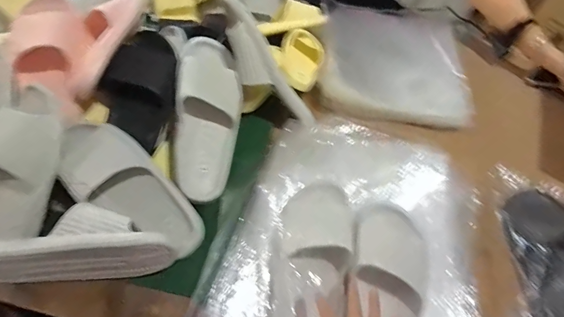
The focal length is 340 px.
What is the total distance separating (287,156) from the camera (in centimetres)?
60.3

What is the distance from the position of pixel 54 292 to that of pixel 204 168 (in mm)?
275

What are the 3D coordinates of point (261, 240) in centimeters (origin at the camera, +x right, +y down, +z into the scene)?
(-3.2, 12.6, 51.4)

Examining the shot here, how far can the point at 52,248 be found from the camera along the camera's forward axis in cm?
41.6

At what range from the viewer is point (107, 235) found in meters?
0.418

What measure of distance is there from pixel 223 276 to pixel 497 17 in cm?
85.3

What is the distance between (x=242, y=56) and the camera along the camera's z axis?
23.41 inches

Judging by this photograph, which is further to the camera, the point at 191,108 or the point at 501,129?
the point at 501,129

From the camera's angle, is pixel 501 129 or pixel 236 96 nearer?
pixel 236 96

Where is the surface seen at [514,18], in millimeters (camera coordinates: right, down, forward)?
(546, -328, 803)

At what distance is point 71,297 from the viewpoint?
0.472 metres

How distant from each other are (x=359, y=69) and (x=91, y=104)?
1.769 feet

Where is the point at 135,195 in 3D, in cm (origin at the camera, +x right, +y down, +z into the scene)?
(-22.6, 5.7, 52.1)

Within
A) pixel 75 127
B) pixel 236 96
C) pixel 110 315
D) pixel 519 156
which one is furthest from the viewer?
pixel 519 156

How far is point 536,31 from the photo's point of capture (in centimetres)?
78.6

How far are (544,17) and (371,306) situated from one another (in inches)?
62.42

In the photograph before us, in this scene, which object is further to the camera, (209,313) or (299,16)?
(299,16)

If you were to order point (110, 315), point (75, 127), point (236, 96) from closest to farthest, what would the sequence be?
point (110, 315), point (75, 127), point (236, 96)

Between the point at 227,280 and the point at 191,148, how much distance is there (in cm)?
22.2

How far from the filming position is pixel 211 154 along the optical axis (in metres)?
0.586

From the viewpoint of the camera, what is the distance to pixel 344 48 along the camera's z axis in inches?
31.46

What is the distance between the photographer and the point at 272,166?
585mm

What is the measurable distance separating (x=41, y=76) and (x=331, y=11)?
64.5cm
